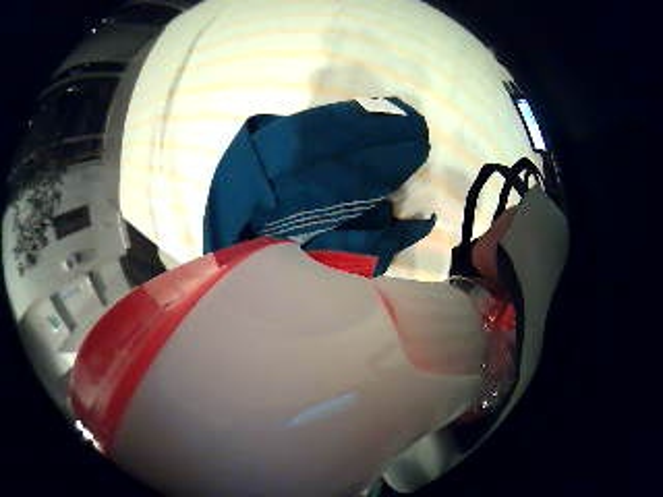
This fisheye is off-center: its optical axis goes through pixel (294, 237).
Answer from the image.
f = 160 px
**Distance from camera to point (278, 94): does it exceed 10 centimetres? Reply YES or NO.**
YES

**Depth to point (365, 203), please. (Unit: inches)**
7.3 inches

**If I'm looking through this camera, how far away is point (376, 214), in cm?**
19.4 centimetres

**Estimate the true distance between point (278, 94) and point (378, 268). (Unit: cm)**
29.4 centimetres

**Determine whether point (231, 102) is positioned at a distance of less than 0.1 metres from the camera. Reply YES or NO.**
NO

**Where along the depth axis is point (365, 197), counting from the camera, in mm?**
183 millimetres

